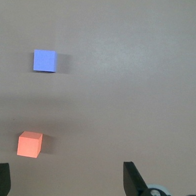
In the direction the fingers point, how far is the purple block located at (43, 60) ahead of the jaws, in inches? 16.3 in.
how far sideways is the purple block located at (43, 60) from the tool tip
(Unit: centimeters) 8.8 cm to the left.
